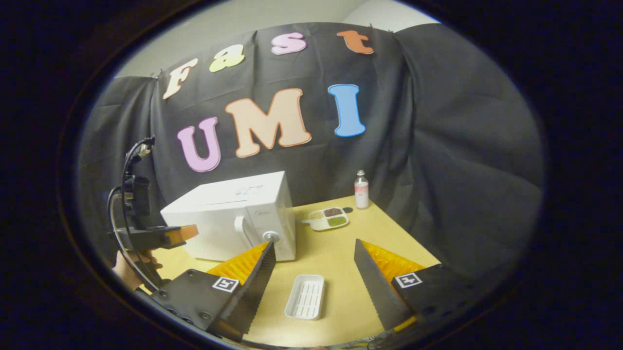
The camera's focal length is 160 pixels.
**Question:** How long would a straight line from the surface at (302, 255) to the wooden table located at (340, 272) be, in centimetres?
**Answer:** 14.6 cm

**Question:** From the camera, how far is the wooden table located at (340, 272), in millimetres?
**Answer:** 356 mm

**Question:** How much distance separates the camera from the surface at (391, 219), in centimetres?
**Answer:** 54.5 cm

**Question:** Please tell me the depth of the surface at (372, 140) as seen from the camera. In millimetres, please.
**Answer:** 734 mm

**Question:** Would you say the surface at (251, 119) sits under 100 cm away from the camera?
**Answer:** yes

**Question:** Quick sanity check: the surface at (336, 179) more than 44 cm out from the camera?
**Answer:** yes

